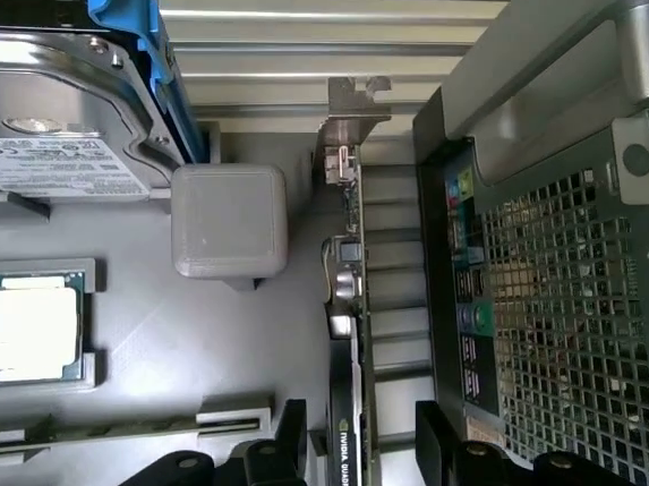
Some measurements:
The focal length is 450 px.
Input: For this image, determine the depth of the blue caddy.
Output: 100 millimetres
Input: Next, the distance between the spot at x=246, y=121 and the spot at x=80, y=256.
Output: 118 millimetres
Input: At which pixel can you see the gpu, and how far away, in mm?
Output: x=347, y=342, 168 millimetres
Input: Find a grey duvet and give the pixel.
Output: I can't tell, because I don't see any grey duvet.
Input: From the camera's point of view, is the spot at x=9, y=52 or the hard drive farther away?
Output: the hard drive
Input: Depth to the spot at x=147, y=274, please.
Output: 240 millimetres
